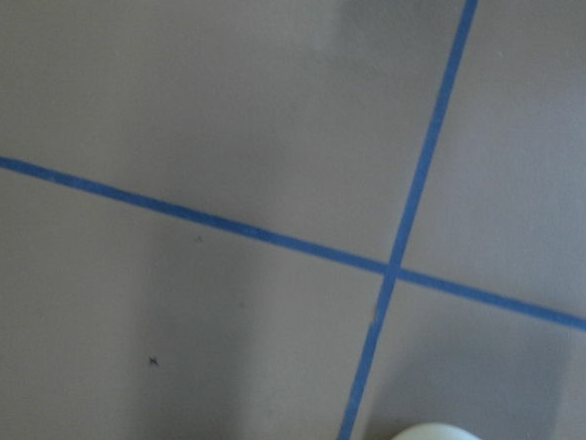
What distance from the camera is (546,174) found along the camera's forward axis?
385 millimetres

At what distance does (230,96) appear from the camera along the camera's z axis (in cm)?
38.0

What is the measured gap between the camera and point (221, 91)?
1.248 feet

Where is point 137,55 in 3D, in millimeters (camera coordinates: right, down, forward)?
(-129, -136, 380)

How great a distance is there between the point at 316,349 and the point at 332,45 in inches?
9.89

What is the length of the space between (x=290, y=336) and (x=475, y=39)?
11.42 inches

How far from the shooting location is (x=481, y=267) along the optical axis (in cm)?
38.2

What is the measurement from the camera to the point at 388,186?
381mm

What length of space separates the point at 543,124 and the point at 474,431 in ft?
0.853

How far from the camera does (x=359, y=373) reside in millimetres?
378

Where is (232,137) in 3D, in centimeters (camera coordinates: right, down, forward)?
(-5.0, -6.8, 37.9)

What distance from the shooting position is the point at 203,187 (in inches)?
14.87

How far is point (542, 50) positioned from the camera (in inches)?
15.25

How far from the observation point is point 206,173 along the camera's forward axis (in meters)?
0.378

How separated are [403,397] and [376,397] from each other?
0.022 metres

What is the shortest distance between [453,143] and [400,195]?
6.2 cm

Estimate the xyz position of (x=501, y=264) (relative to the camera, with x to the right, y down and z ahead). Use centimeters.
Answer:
(17.2, 3.7, 38.2)

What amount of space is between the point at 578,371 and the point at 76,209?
435mm
